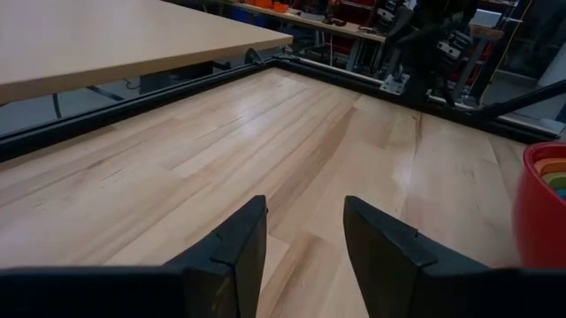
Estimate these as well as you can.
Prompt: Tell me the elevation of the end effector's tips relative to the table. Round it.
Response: ~5 inches

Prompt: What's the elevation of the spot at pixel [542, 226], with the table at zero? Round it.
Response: ~3 inches

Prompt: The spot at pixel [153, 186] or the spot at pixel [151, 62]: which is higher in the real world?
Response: the spot at pixel [151, 62]

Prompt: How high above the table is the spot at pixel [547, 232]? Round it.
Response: ~3 inches

